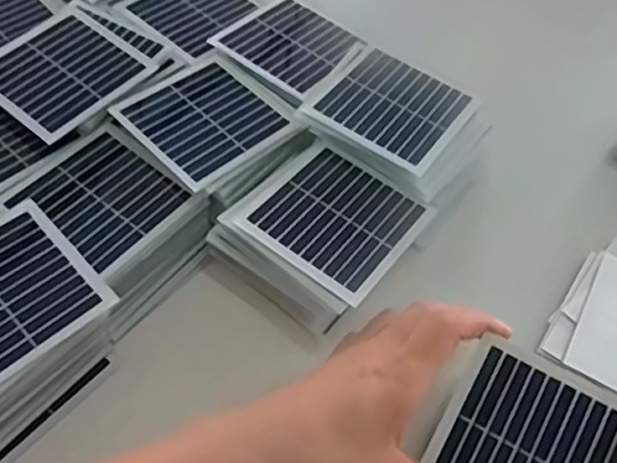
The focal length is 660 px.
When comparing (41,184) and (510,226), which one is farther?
(510,226)

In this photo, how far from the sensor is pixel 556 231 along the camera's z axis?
1.494 feet

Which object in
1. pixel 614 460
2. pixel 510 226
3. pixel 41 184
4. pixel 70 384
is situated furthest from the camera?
pixel 510 226

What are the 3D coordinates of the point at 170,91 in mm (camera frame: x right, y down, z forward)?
(-94, -96, 451)

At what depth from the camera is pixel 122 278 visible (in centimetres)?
37.9

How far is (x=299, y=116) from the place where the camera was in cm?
42.7

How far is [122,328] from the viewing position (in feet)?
1.288

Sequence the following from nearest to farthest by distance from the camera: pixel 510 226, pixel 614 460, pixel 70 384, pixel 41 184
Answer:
pixel 614 460 < pixel 70 384 < pixel 41 184 < pixel 510 226

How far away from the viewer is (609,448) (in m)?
0.314

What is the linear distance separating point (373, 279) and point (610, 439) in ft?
0.471

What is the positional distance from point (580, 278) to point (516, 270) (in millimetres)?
40

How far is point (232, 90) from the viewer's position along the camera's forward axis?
1.559 ft

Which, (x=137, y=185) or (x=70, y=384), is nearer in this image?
(x=70, y=384)

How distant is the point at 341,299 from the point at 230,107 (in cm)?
19.0

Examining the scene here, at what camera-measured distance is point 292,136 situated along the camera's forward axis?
0.431 metres

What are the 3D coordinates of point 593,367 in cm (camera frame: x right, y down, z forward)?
(16.7, 7.9, 37.8)

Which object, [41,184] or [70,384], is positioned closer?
[70,384]

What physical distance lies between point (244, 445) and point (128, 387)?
0.404 feet

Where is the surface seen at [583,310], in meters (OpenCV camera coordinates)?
(0.170, 0.049, 0.398)

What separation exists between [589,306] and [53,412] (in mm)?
319

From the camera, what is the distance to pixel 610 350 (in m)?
0.385

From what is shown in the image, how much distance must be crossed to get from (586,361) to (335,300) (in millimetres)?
154

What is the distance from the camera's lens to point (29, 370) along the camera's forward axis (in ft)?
1.106
